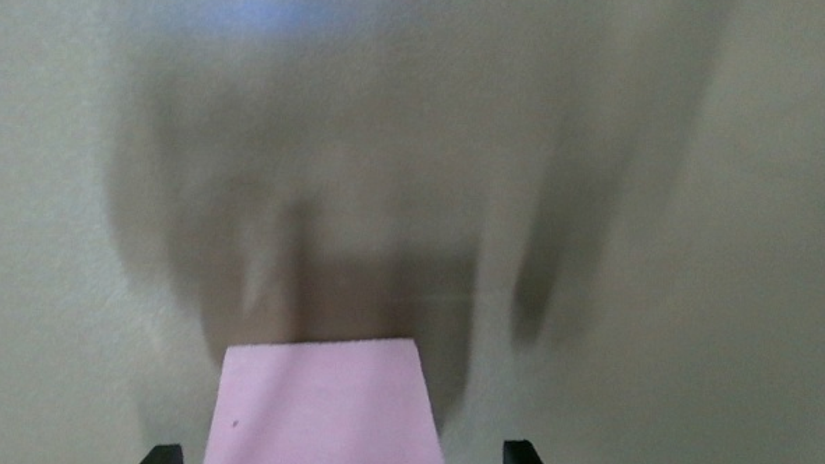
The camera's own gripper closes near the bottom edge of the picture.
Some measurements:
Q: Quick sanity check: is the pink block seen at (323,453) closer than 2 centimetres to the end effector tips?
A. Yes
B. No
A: B
